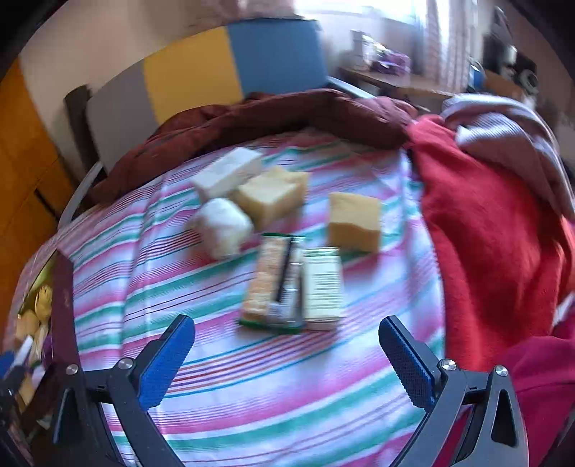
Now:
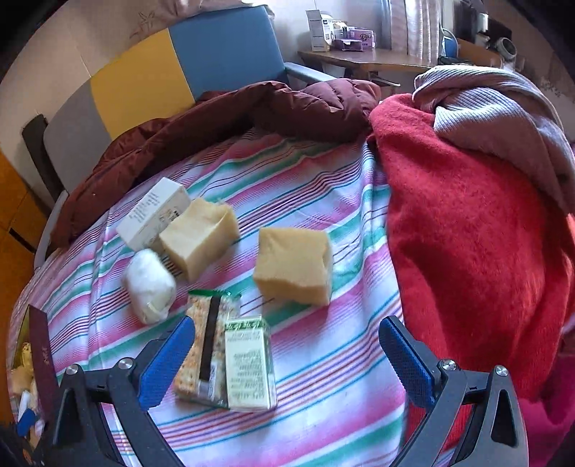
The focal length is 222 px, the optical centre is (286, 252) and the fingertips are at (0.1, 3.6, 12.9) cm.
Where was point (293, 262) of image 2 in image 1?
[359, 214]
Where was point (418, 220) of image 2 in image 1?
[443, 200]
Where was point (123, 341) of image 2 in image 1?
[180, 278]
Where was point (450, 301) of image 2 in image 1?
[468, 257]
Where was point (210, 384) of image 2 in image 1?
[282, 305]
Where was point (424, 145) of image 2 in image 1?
[450, 153]
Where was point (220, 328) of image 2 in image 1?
[294, 260]
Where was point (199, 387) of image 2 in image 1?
[270, 309]
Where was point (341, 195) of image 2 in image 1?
[386, 184]
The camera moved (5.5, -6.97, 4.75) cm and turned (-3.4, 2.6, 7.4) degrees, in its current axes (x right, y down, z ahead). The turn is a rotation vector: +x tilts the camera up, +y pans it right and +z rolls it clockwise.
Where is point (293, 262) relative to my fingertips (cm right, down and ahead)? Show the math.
In image 1: (359, 214)
Lens distortion: small
Corrected for the turn = (359, 214) rotated by (3.4, -2.6, -7.4) degrees = (343, 192)
Disparity in y = 192 − 262 = -70 px
Pixels from centre = 192 − 252 = -60 px
Depth = (focal length × move down − pixels from centre × move ahead) ÷ disparity = (222 × (-6.97) − (-60) × 4.75) ÷ (-70) = (-1547.34 − (-285)) ÷ (-70) = -1262.34 ÷ (-70) = 18.0 cm
Right of the camera = (x − centre x) × depth ÷ focal length = (293 − 286) × 18.0 ÷ 222 = 0.6 cm
Down from the camera = (y − centre y) × depth ÷ focal length = (262 − 252) × 18.0 ÷ 222 = 0.8 cm
From the fingertips = (right, down, depth) − fingertips = (0.6, 0.8, 18.0) − (0.1, 3.6, 12.9) = (0.5, -2.8, 5.1) cm
Between the fingers? no
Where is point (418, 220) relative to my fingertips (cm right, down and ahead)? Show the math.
In image 1: (443, 200)
Lens distortion: too large to triangulate
Depth by eye ≈ 16.6 cm
Right of the camera ≈ 11.4 cm
Down from the camera ≈ -2.8 cm
From the fingertips = (right, down, depth) − fingertips = (11.4, -2.8, 16.6) − (0.1, 3.6, 12.9) = (11.3, -6.4, 3.7) cm
Between the fingers? no
